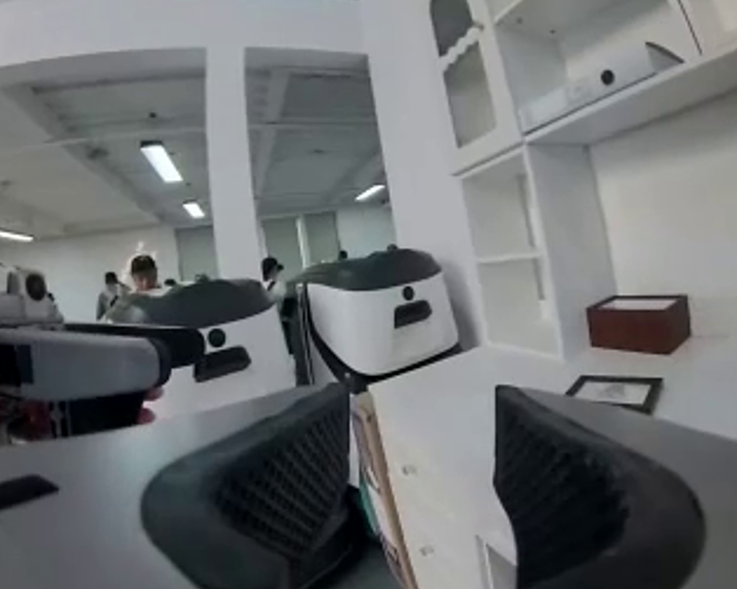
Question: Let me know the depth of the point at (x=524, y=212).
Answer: approx. 102.0 centimetres

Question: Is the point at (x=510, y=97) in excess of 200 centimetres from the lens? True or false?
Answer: false

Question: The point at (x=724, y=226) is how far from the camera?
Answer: approx. 50.2 centimetres

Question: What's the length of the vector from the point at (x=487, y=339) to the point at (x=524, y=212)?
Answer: approx. 41.5 centimetres

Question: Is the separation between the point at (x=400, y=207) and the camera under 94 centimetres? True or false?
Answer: false

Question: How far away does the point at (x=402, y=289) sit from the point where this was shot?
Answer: approx. 127.0 centimetres

